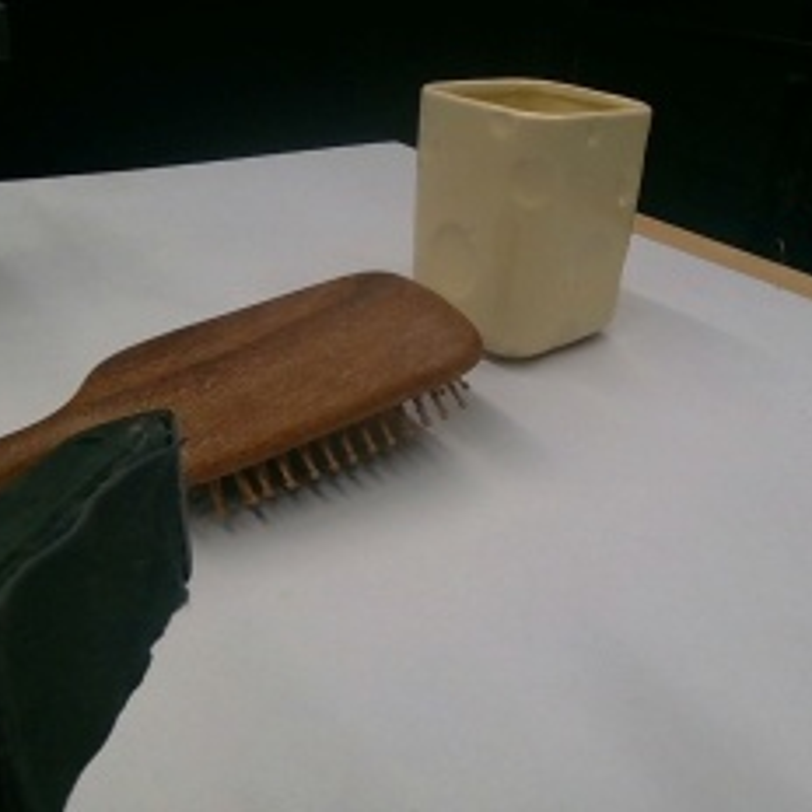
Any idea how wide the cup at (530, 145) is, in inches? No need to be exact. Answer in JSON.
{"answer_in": 4}
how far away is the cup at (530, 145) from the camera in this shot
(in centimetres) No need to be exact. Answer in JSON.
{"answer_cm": 29}
